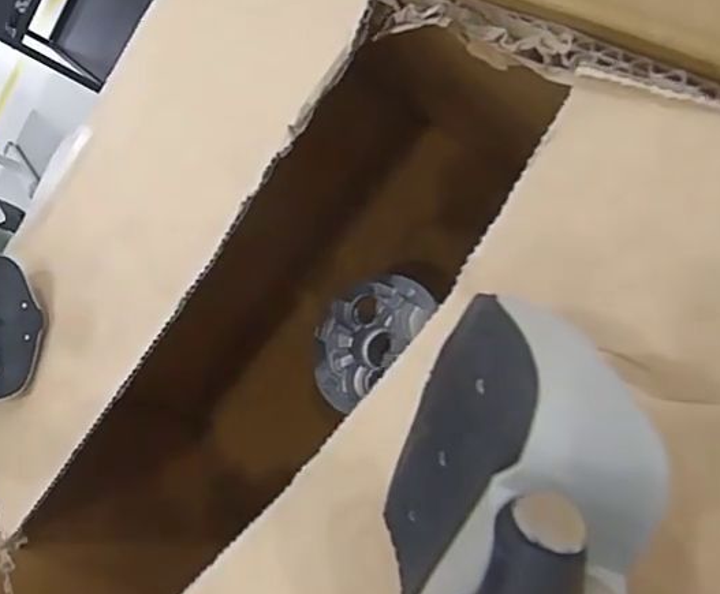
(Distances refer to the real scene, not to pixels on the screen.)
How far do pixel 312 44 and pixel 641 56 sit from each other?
85mm

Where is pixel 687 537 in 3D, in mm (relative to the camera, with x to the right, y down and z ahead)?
(48, 36, 112)

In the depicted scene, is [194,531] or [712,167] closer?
[712,167]

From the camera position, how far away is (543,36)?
146 mm

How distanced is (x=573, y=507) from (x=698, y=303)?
0.167 ft

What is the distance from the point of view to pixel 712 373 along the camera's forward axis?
11.5cm

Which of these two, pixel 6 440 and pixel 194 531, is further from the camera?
pixel 194 531

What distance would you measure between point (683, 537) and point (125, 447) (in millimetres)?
269

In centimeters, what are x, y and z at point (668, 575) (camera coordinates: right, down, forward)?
(4.5, 4.2, 11.2)

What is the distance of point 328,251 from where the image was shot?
1.196ft

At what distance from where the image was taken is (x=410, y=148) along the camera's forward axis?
35.6cm

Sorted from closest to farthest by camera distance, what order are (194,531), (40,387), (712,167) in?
(712,167), (40,387), (194,531)

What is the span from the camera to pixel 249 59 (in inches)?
7.85

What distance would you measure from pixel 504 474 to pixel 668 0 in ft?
0.295

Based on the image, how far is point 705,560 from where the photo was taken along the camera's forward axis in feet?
0.361

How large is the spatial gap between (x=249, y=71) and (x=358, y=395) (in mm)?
132

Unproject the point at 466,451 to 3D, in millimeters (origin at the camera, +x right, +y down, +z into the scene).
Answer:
(14, 21, 96)

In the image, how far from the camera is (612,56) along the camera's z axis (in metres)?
0.136

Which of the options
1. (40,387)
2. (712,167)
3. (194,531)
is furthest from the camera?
(194,531)

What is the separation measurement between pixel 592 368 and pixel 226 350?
29.6 cm

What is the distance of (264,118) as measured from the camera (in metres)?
0.188

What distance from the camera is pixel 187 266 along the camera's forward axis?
0.195 m
